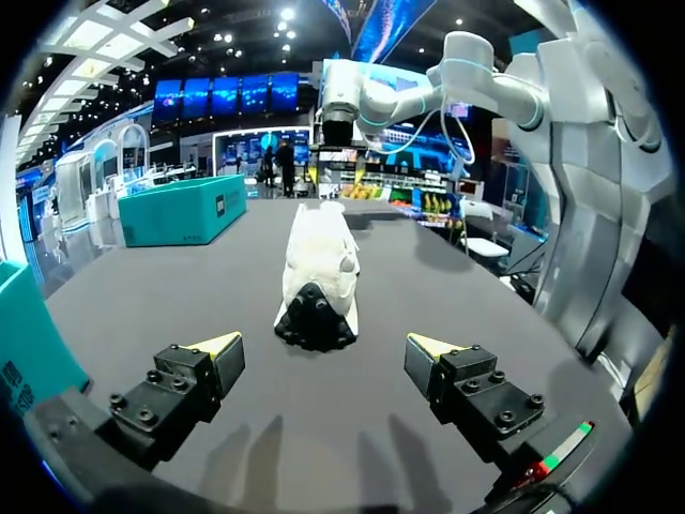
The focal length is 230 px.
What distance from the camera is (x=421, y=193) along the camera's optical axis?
2.470 meters

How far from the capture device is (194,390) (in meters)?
0.052

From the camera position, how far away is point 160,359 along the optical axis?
0.177ft

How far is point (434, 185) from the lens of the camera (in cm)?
259.6

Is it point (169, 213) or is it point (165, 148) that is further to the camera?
point (165, 148)

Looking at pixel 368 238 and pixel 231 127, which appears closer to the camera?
pixel 368 238

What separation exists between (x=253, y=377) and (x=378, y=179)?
2.593 m

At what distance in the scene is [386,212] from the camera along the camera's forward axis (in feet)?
2.776

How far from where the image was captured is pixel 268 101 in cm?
424.1

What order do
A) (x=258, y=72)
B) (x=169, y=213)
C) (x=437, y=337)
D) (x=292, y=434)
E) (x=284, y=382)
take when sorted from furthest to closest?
(x=258, y=72) → (x=169, y=213) → (x=437, y=337) → (x=284, y=382) → (x=292, y=434)

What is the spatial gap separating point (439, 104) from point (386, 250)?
58.8 cm

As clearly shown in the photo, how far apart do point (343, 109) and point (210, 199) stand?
37.8 centimetres

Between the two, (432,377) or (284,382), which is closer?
(432,377)

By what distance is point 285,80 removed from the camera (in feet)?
13.415

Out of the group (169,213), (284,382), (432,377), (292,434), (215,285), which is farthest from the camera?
(169,213)

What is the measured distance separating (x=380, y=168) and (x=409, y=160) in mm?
499

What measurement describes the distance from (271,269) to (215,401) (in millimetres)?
327

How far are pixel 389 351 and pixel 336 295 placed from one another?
0.087 meters

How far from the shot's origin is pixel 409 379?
18.1cm

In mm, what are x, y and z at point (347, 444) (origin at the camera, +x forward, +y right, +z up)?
(123, 9, -138)

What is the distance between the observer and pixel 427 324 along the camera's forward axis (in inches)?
10.07

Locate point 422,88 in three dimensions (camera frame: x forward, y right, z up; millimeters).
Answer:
(578, 300, 578)

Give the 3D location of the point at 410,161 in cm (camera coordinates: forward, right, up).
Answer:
(267.5, 99.0, 124.9)
